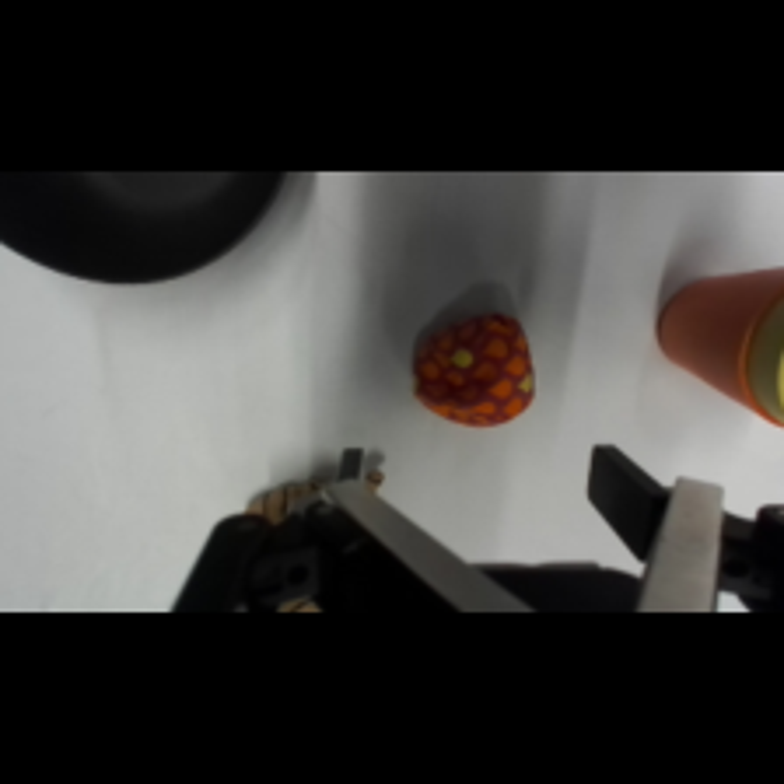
### Can you confirm whether the red ball is narrower than 0.05 m?
no

### Horizontal direction for moving the red ball to the yellow cup? (left/right)
right

### The yellow cup is fixed in place; which horizontal direction should the bowl @ (131, 225) be shifted to reach it?
right

### For reaching the bowl @ (131, 225), does the red ball go up or down in the picture?
up

